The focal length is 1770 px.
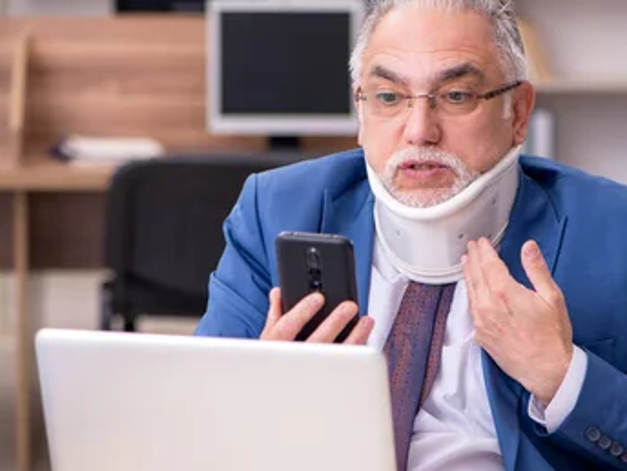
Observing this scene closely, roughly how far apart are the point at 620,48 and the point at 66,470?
5268mm

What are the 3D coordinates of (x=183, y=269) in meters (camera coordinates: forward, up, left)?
(3.90, -0.07, 0.29)

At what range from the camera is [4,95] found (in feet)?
15.3

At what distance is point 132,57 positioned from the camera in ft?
15.3

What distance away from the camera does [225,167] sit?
378 centimetres

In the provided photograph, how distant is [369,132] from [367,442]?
639mm

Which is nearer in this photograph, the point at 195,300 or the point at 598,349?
the point at 598,349

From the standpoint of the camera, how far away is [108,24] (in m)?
4.68

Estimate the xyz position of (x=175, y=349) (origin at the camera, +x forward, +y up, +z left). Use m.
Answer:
(1.34, -0.09, 0.10)

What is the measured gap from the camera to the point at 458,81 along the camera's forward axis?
1.88 metres

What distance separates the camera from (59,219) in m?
4.55

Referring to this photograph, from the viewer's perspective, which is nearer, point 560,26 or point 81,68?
point 81,68

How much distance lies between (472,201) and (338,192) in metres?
0.19

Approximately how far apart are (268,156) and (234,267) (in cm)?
185

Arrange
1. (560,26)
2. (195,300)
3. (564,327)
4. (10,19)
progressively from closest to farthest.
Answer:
(564,327), (195,300), (10,19), (560,26)

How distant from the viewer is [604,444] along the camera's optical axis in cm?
175

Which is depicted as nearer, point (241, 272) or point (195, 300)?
point (241, 272)

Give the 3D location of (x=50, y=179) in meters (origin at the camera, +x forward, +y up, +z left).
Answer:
(4.14, 0.13, 0.62)

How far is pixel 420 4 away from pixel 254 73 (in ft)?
8.91

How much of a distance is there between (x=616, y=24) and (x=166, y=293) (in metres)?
3.01

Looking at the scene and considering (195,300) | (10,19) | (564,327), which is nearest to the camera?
(564,327)

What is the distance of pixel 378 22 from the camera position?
191 centimetres

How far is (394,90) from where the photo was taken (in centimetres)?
188
